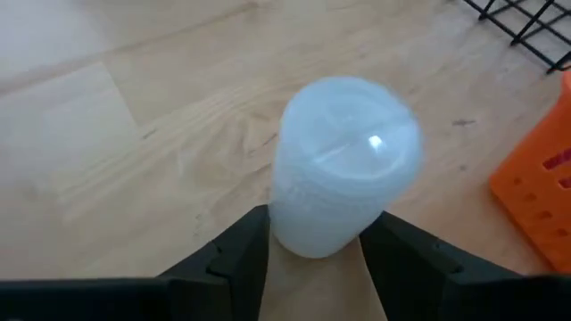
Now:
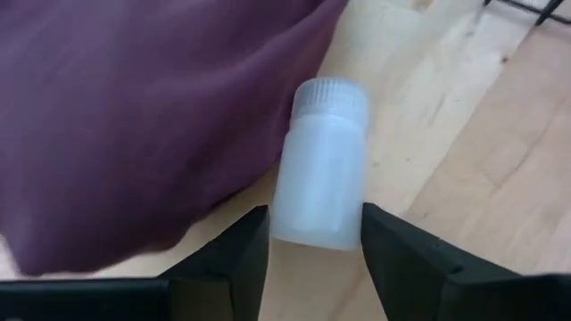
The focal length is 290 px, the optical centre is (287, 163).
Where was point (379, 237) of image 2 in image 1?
on the gripper
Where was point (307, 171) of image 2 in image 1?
out of view
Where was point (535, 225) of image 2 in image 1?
[353, 23]
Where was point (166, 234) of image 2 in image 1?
out of view
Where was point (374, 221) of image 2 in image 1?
on the gripper
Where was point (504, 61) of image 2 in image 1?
out of view
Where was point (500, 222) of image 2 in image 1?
[333, 16]
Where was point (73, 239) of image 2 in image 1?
out of view
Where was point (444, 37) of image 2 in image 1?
out of view
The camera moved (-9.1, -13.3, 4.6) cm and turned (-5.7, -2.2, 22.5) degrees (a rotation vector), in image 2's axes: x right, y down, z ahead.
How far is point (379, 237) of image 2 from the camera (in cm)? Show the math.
In image 1: it moves with the camera, so can't triangulate
Depth ≈ 8.7 cm
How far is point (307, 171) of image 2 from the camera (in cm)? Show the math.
In image 1: out of view, so can't triangulate
Depth ≈ 10.5 cm
